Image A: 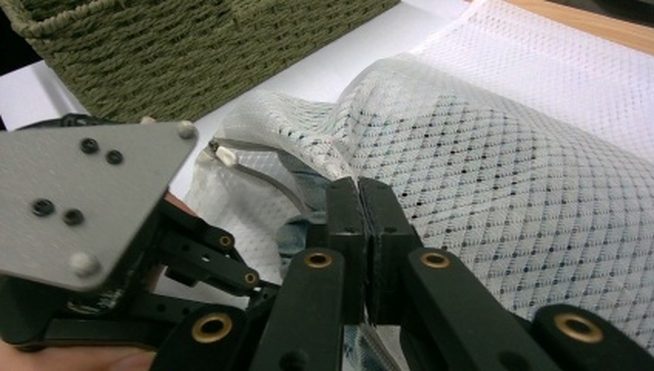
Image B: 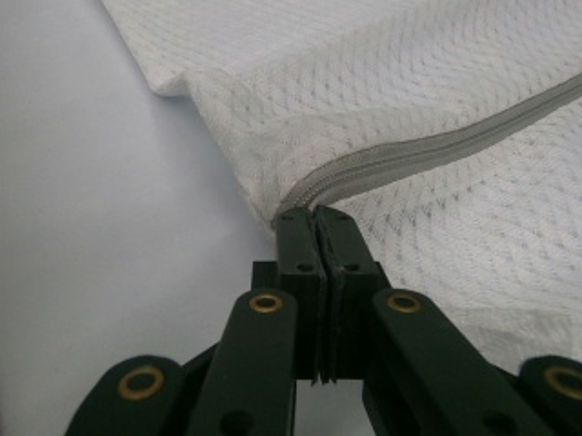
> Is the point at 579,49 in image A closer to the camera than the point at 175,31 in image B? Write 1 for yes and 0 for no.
0
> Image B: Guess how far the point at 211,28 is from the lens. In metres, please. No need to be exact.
0.19
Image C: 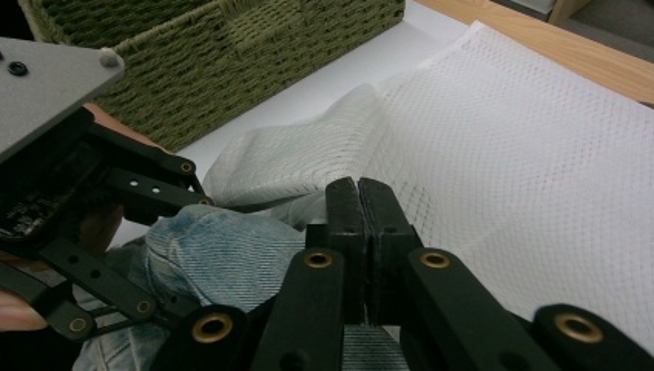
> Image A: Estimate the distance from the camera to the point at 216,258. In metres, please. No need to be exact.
0.16
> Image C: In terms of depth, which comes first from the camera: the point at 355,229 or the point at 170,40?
point at 355,229
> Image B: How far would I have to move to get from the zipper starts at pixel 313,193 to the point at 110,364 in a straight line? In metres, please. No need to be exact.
0.08
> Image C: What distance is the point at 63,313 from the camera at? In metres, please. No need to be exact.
0.13
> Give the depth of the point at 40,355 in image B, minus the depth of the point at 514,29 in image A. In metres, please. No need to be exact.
-0.24
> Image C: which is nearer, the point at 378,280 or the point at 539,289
point at 378,280
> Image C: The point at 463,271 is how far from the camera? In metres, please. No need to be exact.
0.07
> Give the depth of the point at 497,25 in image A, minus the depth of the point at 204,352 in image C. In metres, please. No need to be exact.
0.31
